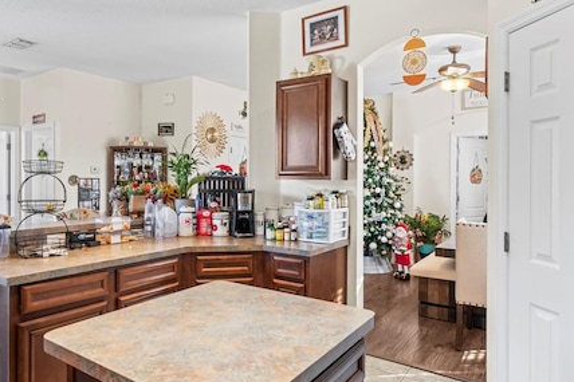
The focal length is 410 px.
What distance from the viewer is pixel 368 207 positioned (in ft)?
20.1

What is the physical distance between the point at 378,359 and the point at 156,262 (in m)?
1.83

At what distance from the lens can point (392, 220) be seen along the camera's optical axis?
632cm

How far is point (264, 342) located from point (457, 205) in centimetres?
636

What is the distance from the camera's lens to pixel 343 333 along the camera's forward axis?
1278mm

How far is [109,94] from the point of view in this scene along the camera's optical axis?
19.1 ft

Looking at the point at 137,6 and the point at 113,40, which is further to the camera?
the point at 113,40

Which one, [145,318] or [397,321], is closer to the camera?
[145,318]

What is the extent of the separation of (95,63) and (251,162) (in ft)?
9.69

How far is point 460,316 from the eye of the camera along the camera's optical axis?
3.42 m

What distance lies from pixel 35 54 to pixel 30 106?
4.34 feet

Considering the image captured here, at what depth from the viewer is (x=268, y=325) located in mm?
1323

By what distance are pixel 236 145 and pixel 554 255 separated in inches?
219

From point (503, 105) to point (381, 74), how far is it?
12.8 feet

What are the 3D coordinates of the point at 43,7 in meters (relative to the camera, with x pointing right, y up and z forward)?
(-2.14, 1.61, 3.34)

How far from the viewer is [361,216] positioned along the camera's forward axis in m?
3.36

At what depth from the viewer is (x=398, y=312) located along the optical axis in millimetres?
4291

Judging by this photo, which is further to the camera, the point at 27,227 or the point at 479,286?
the point at 479,286

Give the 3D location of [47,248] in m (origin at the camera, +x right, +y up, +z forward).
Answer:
(-1.42, -0.34, 2.30)

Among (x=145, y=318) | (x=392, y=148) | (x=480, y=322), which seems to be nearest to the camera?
(x=145, y=318)

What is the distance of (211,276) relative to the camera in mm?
2916

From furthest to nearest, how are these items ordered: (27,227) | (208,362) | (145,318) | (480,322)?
(480,322) > (27,227) > (145,318) > (208,362)

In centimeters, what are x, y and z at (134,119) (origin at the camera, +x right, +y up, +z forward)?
(-244, 114, 625)
